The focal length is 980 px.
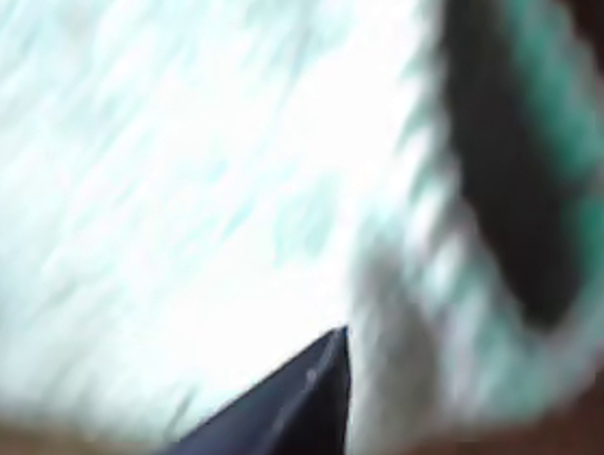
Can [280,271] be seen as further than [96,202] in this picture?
No

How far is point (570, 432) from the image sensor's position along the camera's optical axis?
0.499 feet

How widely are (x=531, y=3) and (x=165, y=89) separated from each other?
0.10 metres

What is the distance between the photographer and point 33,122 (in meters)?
0.24

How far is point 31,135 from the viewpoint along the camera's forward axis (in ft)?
0.79

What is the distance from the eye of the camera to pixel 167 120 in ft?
0.69

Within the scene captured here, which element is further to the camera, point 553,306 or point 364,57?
point 364,57

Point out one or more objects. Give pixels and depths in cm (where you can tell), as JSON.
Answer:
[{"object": "towel", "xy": [135, 109], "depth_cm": 21.7}, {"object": "looped hem", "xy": [511, 174]}]

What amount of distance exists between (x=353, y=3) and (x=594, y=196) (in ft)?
0.22

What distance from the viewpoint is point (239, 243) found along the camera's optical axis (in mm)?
194

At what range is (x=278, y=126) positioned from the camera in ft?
0.62

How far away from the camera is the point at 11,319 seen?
0.24 m

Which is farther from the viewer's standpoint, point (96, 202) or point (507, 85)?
point (96, 202)

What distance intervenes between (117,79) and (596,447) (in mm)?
130

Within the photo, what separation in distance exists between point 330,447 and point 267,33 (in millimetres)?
95

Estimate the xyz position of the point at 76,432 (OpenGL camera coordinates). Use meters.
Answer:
(-0.049, -0.045, -0.236)

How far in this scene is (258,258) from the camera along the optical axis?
19.0 cm

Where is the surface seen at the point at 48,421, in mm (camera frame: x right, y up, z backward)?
(-56, -43, -242)
